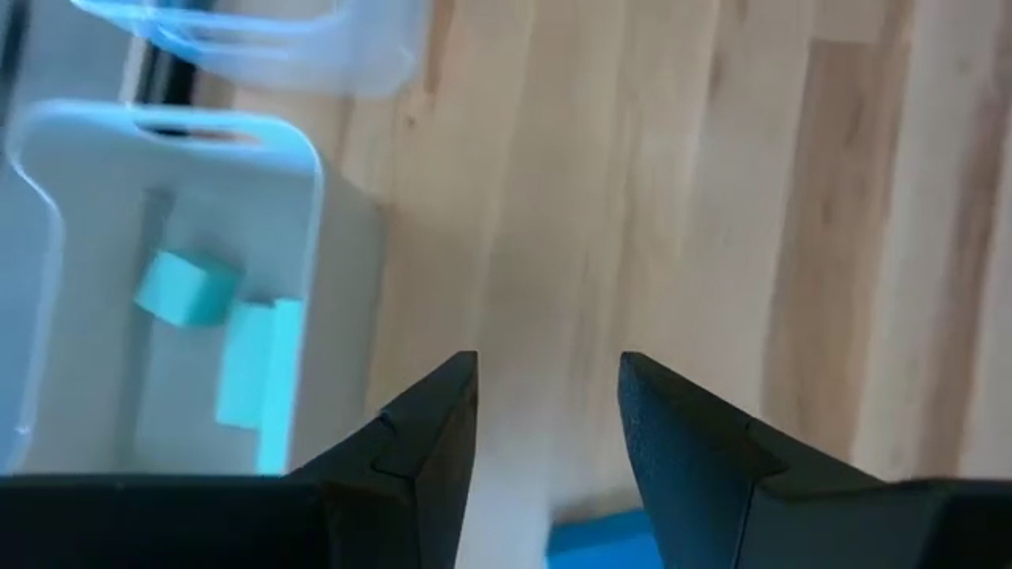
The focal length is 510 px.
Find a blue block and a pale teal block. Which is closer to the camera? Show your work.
Blue block: at (609, 542), depth ~ 20.9 cm
Pale teal block: at (192, 283), depth ~ 24.1 cm
Compare the depths: 20.9 < 24.1
Closer: blue block
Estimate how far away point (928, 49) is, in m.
0.227
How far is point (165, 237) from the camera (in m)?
0.271
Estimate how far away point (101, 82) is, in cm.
28.2
